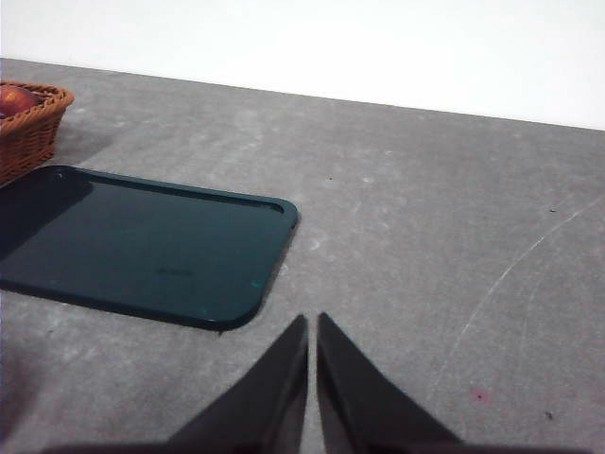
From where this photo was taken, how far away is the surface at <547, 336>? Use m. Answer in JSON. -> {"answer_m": 0.287}
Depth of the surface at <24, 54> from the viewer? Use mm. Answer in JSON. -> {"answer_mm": 785}
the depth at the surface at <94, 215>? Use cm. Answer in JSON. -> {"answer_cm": 36.9}
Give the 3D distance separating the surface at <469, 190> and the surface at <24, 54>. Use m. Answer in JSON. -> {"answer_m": 0.819}
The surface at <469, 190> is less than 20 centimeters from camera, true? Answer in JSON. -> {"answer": false}
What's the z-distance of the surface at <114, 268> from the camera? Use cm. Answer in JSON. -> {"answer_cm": 31.1}
